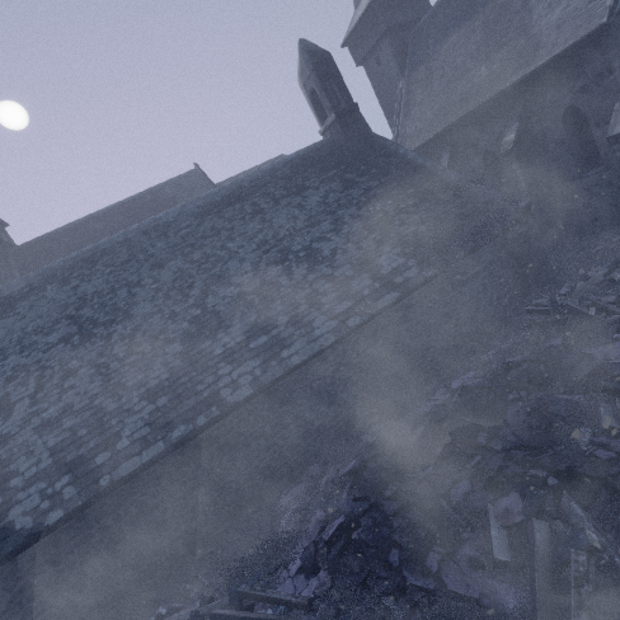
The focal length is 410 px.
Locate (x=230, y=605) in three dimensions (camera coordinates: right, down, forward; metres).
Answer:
(-1.47, 5.54, 7.61)

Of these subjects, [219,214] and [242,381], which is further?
[219,214]

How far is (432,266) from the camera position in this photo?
1254 centimetres

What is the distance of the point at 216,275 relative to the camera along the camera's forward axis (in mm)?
13724

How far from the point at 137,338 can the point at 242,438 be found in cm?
446

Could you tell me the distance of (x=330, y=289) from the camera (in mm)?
12701

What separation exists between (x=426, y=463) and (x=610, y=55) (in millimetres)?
14317

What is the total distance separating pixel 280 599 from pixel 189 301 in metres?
8.62

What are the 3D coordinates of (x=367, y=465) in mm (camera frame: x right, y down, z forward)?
(1315, 3504, 8970)

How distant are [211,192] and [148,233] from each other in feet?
9.80

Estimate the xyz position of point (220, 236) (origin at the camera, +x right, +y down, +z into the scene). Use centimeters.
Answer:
(-318, -261, 1503)

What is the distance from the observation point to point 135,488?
10009 mm

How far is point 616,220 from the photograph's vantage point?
15.0 metres

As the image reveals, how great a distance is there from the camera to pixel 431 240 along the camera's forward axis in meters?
12.9

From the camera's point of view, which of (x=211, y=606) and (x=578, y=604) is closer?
(x=578, y=604)

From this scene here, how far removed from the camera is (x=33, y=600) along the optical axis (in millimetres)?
9358

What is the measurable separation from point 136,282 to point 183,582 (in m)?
9.01

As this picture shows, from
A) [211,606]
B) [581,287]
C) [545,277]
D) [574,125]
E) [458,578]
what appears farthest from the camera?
[574,125]

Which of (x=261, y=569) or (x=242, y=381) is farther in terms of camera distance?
(x=242, y=381)

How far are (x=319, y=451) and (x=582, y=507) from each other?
276 inches

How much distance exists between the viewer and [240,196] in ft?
54.3

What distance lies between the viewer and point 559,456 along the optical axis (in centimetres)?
621

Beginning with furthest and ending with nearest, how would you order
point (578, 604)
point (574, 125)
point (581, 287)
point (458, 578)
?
1. point (574, 125)
2. point (581, 287)
3. point (458, 578)
4. point (578, 604)
